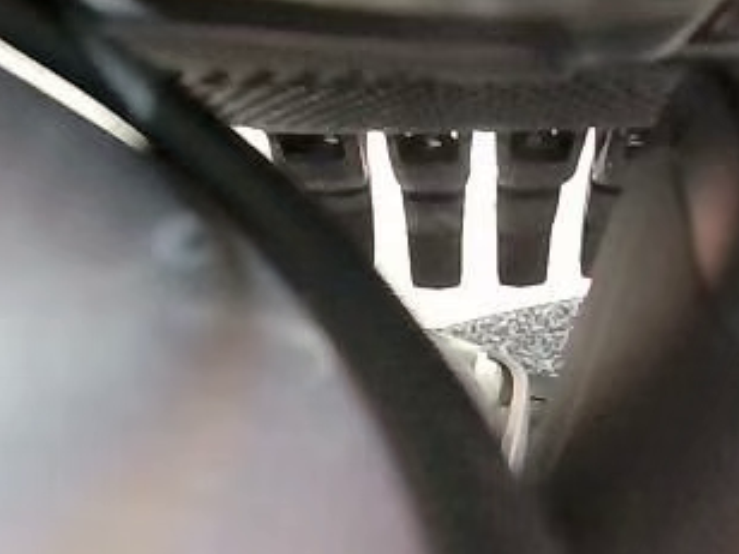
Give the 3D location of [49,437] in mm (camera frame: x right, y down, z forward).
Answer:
(-31, 16, 79)

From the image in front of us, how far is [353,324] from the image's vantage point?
2.98 inches

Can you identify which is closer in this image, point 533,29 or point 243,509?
point 533,29

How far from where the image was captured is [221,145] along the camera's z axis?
0.076 meters

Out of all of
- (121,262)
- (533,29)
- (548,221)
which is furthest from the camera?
(548,221)

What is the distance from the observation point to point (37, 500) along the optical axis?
0.077 metres

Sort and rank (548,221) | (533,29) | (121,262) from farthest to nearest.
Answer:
(548,221)
(121,262)
(533,29)

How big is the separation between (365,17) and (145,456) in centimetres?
5.1

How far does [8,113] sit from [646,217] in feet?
0.216

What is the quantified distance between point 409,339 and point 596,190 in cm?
7.7

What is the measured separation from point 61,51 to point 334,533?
0.058 meters

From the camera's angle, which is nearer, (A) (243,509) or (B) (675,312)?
(B) (675,312)

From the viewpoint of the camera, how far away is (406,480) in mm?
80

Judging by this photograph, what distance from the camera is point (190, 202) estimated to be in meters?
0.077

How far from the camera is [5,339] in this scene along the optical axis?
79 mm

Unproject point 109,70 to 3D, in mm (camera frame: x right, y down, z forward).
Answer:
(-23, -18, 72)

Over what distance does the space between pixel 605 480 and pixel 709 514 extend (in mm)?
11

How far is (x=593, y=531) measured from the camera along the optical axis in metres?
0.070

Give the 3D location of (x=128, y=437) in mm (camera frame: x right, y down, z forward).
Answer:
(-25, 17, 81)

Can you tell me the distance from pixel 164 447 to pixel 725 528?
58mm

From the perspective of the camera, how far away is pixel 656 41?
0.059 m

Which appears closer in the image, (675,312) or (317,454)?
(675,312)

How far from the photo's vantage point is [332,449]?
0.089 metres
